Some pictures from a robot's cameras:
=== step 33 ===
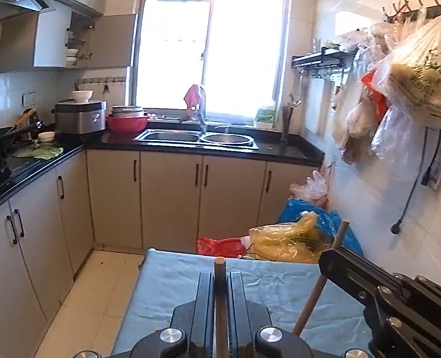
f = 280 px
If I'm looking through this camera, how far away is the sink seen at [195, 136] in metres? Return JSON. {"answer_m": 1.808}
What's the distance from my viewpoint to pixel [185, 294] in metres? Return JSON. {"answer_m": 0.563}
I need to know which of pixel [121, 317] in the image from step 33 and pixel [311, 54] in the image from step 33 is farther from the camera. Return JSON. {"answer": "pixel [311, 54] in the image from step 33"}
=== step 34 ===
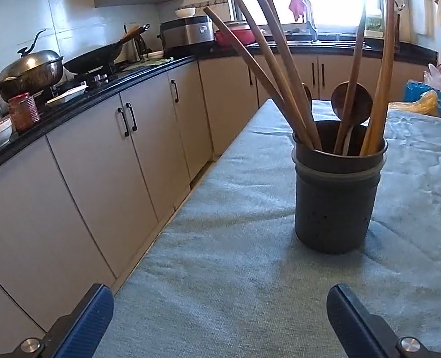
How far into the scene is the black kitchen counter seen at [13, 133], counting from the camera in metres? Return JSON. {"answer_m": 0.655}
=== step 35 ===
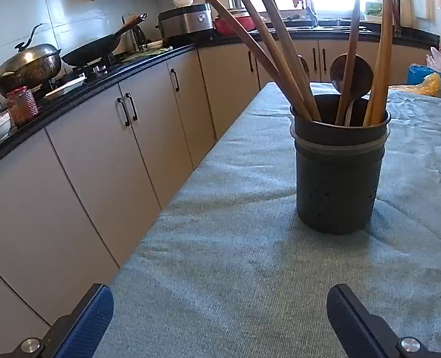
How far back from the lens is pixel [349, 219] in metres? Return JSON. {"answer_m": 0.210}
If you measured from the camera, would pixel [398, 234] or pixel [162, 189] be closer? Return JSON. {"answer": "pixel [398, 234]"}
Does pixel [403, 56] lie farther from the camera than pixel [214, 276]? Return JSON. {"answer": true}
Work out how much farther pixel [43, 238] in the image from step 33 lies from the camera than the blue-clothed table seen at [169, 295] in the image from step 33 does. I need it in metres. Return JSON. {"answer_m": 0.548}
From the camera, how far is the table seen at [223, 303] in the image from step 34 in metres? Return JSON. {"answer_m": 0.203}
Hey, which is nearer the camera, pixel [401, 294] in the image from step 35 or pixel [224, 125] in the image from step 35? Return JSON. {"answer": "pixel [401, 294] in the image from step 35"}
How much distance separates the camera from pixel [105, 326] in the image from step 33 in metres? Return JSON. {"answer_m": 1.177}
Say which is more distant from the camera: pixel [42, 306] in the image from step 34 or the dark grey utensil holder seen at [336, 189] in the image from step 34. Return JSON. {"answer": "pixel [42, 306] in the image from step 34"}
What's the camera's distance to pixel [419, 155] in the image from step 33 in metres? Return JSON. {"answer_m": 0.703}
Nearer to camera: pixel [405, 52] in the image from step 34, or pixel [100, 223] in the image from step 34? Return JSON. {"answer": "pixel [100, 223] in the image from step 34"}
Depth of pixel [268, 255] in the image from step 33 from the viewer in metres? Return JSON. {"answer_m": 0.996}
